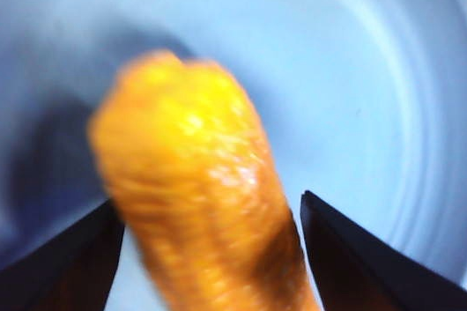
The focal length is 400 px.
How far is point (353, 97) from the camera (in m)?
0.196
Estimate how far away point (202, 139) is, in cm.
10.1
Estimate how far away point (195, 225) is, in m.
0.103
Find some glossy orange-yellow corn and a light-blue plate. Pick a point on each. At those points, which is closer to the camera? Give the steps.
Glossy orange-yellow corn: at (189, 178), depth ≈ 10.0 cm
Light-blue plate: at (366, 90), depth ≈ 19.8 cm
Comparison: 10.0 < 19.8
Closer to the camera: glossy orange-yellow corn
